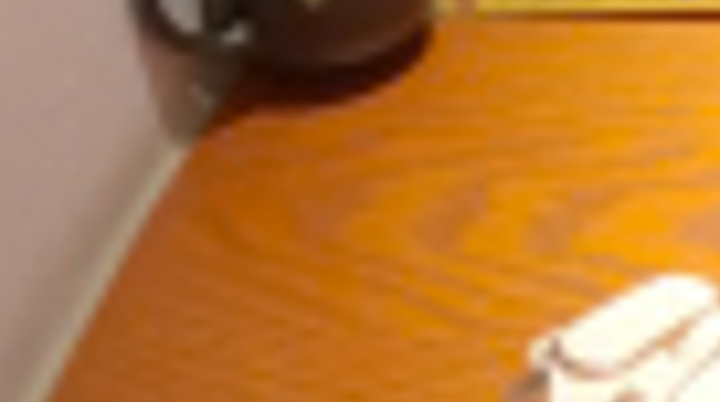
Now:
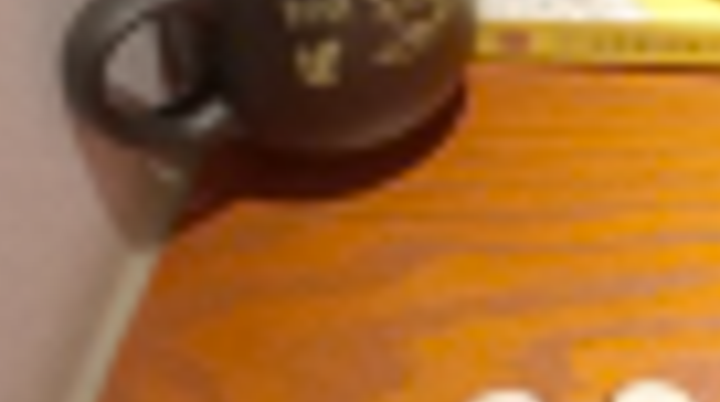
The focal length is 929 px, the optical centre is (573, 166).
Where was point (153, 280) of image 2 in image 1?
[184, 165]
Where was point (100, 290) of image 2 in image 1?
[143, 164]
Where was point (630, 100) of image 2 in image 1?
[553, 38]
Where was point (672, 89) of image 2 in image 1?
[587, 30]
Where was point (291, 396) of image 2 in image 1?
[282, 222]
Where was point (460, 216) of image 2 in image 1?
[418, 112]
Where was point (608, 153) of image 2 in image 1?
[533, 70]
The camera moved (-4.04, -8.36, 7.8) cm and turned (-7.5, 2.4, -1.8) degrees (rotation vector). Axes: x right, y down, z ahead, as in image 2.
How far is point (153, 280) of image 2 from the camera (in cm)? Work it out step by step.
Same point in image 1: (184, 165)
Lens distortion: too large to triangulate
Estimated depth ~ 25.1 cm
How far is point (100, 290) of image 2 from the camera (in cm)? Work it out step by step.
Same point in image 1: (143, 164)
Lens distortion: too large to triangulate
Estimated depth ~ 23.3 cm
